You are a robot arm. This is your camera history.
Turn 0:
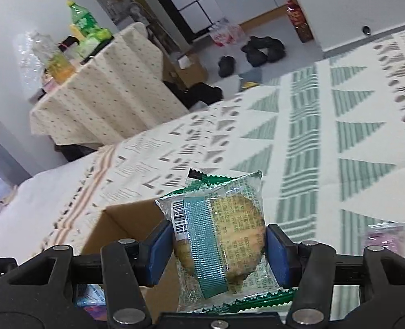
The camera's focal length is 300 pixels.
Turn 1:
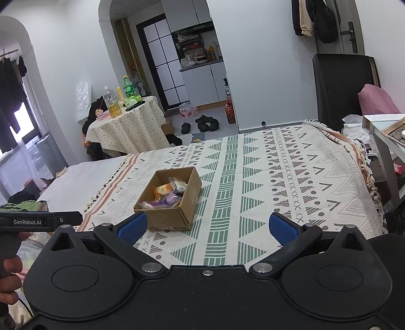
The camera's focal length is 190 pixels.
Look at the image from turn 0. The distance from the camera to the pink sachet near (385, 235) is 23.5 centimetres.
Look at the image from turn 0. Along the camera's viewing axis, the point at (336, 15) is 126.4 centimetres out.
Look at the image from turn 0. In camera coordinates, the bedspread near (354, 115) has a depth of 40.0 centimetres.
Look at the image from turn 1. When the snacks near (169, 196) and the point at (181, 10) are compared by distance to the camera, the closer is the snacks near (169, 196).
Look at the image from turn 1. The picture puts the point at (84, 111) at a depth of 165.7 centimetres.
